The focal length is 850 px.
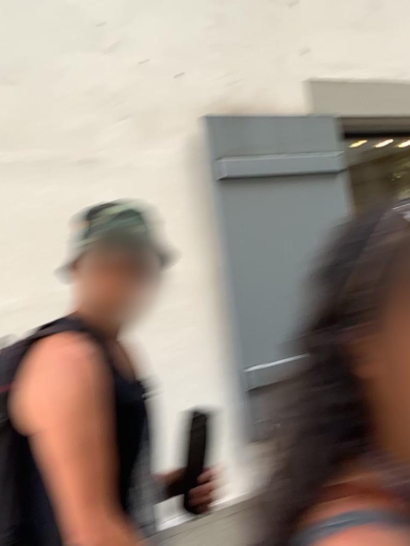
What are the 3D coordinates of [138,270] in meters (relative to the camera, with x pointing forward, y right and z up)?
(1.81, -0.14, 0.01)

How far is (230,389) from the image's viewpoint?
3125 mm

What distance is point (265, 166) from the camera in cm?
325

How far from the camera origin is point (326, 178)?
3470mm

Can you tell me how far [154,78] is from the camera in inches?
122

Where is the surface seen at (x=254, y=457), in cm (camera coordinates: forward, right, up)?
(86, 5, -18)

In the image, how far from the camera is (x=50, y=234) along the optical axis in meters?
2.84

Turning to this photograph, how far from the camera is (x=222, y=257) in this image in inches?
124

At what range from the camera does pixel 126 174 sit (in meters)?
3.01

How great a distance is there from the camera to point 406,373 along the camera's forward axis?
2.68 ft

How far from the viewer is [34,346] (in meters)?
1.70

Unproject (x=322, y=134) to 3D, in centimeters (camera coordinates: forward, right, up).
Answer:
(346, 48, 57)

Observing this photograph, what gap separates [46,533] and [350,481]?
39.3 inches

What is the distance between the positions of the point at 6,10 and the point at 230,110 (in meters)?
0.93
